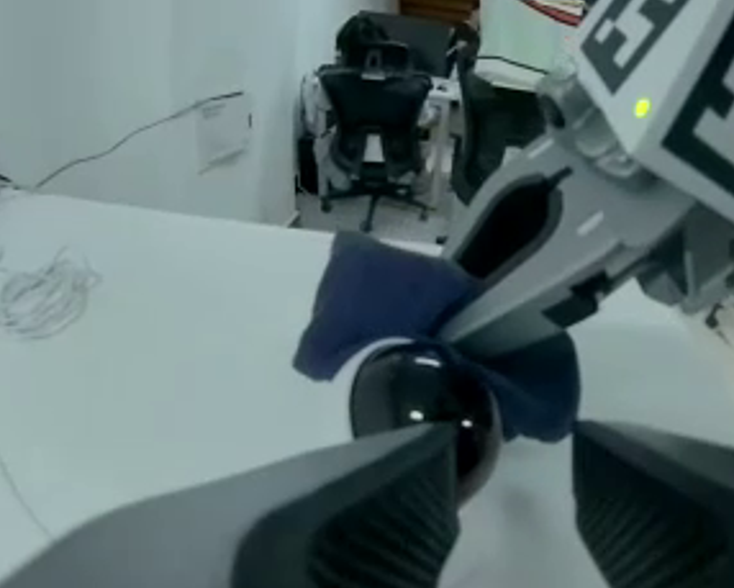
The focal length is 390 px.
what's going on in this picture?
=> a gripper holds a dark blue cloth against a shiny black rounded object over a white table, with another gripper's jaws in the foreground and office chairs behind.
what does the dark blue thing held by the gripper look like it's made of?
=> fabric
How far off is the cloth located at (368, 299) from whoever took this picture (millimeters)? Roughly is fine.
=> 171 millimetres
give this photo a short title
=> robot grippers at a white table
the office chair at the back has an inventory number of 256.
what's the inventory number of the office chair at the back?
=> 256
